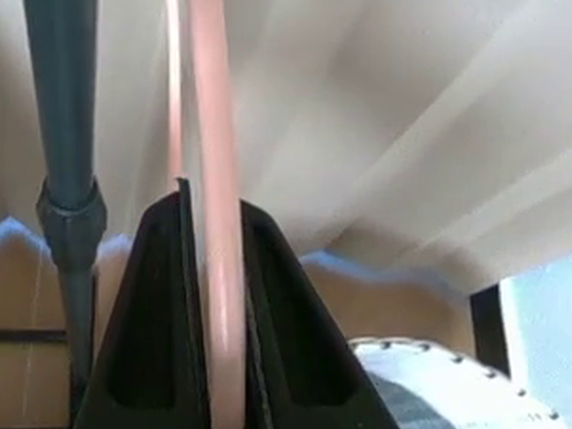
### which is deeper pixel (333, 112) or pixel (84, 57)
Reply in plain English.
Of the pair pixel (333, 112) and pixel (84, 57), the one farther out is pixel (333, 112).

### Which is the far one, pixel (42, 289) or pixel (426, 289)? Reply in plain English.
Between pixel (42, 289) and pixel (426, 289), the greater distance from the camera belongs to pixel (426, 289).

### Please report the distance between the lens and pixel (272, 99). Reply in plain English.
The camera is separated from pixel (272, 99) by 0.690 m.

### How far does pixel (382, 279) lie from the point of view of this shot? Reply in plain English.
The distance between the camera and pixel (382, 279) comes out to 1.212 m.

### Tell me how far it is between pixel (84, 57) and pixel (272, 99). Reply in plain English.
Between pixel (84, 57) and pixel (272, 99), the distance is 0.527 m.

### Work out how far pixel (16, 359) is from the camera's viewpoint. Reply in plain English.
The range from the camera to pixel (16, 359) is 0.950 m.

